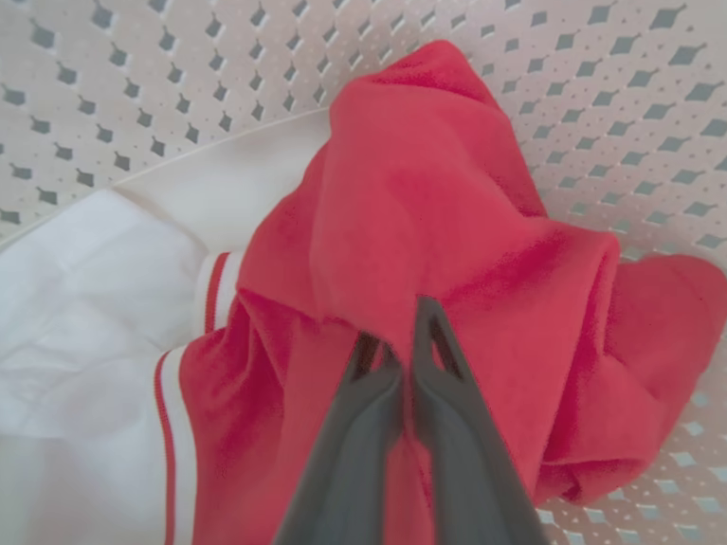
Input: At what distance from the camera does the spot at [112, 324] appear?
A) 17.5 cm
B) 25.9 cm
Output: A
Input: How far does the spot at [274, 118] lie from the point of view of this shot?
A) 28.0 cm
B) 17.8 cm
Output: B
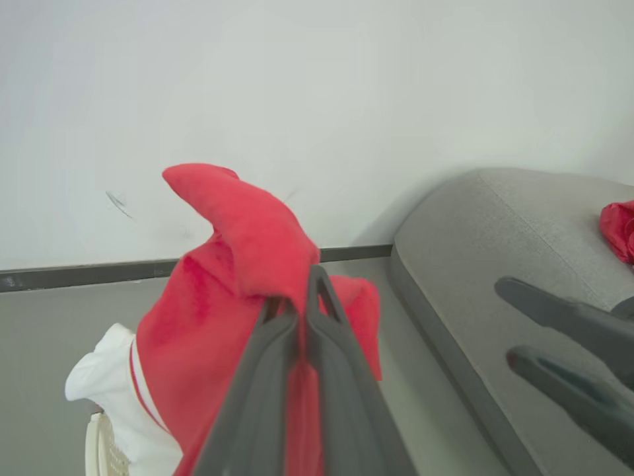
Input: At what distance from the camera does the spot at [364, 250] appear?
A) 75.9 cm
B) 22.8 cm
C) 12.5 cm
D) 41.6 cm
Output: A
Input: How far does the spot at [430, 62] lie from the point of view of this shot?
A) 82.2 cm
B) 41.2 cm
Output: B
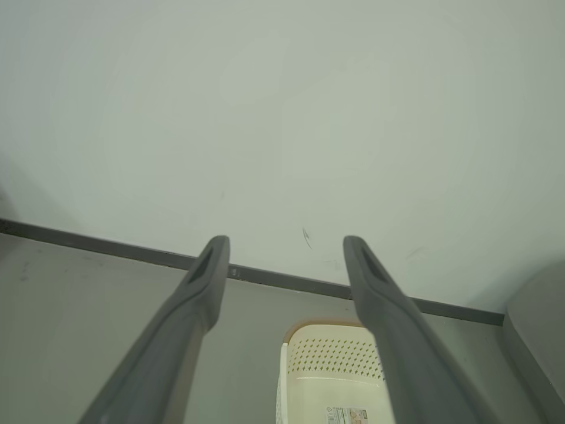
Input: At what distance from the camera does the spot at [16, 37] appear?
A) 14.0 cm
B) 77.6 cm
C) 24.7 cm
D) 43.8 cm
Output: D
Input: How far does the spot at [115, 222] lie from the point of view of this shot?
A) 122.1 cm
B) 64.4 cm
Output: B
